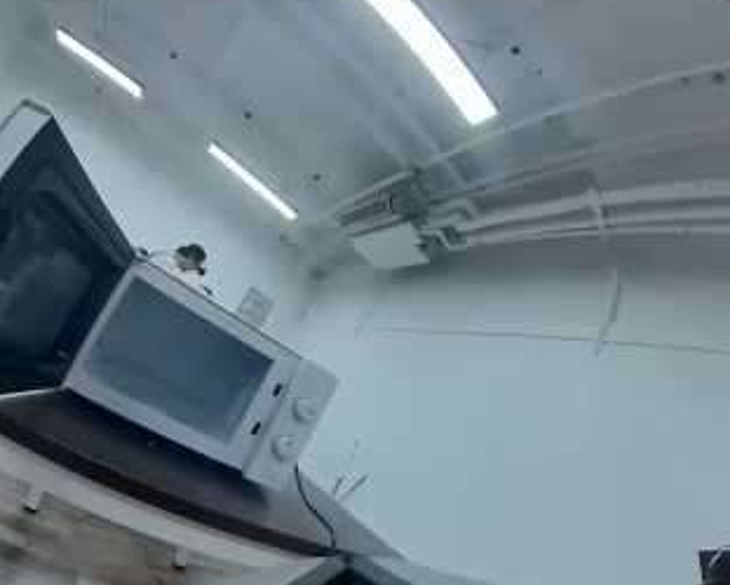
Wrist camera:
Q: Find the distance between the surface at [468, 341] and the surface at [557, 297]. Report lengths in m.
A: 0.77
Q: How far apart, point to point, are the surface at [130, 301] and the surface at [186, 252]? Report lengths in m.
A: 2.61
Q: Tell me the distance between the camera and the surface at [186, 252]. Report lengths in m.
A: 2.84
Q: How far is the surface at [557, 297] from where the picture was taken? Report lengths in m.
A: 2.49
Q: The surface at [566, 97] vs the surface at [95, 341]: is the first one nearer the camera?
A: no
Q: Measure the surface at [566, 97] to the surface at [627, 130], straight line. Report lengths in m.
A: 0.49
